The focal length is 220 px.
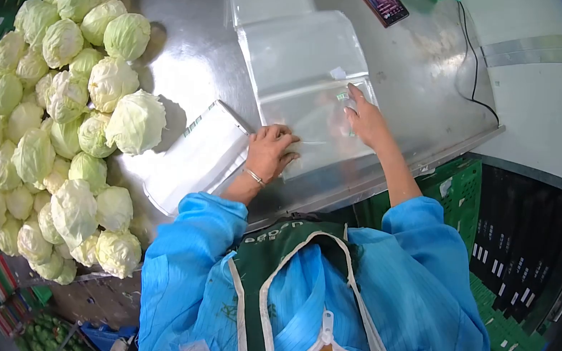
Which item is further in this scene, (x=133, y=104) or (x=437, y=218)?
(x=133, y=104)

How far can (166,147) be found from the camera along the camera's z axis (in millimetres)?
490

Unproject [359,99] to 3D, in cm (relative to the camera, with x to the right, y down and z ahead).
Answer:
(14.9, -14.4, 38.2)

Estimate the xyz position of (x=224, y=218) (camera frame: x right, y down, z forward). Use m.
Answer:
(-0.092, 0.069, 0.345)

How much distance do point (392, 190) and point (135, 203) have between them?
59.6cm

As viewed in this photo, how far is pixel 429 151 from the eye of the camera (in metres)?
0.50

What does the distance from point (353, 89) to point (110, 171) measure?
25.19 inches

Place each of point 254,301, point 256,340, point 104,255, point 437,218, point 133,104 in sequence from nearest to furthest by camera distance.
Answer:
1. point 256,340
2. point 254,301
3. point 437,218
4. point 133,104
5. point 104,255

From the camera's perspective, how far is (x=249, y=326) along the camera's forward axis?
171 millimetres

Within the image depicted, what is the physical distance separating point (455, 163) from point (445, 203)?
202 millimetres

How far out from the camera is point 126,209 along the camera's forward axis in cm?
43.4

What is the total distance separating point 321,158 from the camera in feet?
1.66

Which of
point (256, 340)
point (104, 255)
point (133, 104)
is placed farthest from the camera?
point (104, 255)

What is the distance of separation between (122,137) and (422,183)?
0.85 metres

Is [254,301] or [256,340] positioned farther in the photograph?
[254,301]

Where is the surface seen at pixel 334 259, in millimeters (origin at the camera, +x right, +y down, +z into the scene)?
(72, 112, 276)

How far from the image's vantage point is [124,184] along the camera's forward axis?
1.600ft

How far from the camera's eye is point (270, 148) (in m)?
0.43

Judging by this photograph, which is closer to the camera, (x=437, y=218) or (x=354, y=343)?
(x=354, y=343)

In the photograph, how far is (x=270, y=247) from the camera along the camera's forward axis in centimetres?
30.6

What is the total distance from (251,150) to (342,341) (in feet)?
1.24

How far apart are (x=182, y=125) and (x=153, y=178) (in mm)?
145

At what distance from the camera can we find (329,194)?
516 mm
